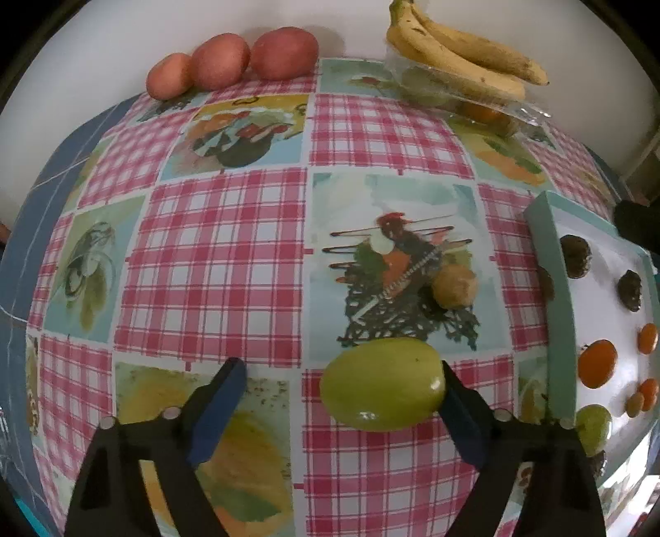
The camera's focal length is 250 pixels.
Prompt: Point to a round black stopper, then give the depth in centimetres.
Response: No round black stopper in view, so I can't say.

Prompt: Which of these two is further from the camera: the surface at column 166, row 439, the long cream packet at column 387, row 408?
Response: This image doesn't seem to have a long cream packet in it.

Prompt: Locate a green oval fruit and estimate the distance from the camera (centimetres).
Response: column 382, row 384, 9 centimetres

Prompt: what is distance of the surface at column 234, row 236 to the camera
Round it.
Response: 14 centimetres.

